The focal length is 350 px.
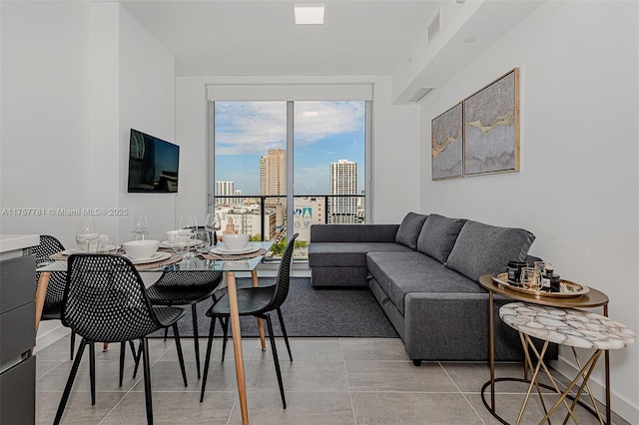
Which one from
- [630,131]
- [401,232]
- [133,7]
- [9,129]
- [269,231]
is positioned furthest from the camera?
[269,231]

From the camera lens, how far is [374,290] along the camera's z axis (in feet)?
11.8

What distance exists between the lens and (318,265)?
13.6 ft

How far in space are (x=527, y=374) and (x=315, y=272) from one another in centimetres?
242

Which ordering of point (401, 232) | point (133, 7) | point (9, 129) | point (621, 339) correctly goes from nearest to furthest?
point (621, 339) → point (9, 129) → point (133, 7) → point (401, 232)

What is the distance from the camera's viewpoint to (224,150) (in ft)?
17.5

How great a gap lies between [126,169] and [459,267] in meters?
3.13

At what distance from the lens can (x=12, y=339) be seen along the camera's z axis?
112 centimetres

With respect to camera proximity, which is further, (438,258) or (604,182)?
(438,258)

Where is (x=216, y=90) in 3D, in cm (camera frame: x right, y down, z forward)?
(-153, -181, 512)

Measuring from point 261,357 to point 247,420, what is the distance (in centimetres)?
73

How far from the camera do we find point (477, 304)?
7.16ft

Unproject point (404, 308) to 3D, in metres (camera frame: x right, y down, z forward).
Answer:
(0.57, 0.64, 2.31)

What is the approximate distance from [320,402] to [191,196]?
393 centimetres

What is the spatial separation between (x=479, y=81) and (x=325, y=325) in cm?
268

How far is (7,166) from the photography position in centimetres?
229

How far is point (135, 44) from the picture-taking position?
3.44 meters

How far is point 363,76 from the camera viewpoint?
5121 mm

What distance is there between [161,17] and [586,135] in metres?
3.71

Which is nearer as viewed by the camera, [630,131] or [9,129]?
[630,131]

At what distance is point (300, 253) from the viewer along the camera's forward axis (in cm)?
558

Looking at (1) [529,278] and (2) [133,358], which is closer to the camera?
(1) [529,278]

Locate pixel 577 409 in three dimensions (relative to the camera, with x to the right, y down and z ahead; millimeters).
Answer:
(1368, 1045, 1833)
